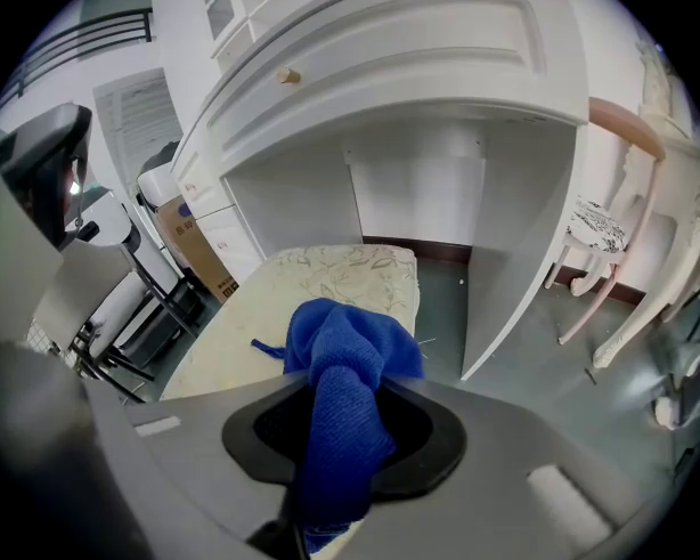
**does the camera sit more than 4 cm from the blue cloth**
yes

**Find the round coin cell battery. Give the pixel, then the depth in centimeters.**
There isn't a round coin cell battery in this view.

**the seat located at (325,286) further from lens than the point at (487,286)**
no

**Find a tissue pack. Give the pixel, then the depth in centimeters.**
I can't tell, because I don't see any tissue pack.

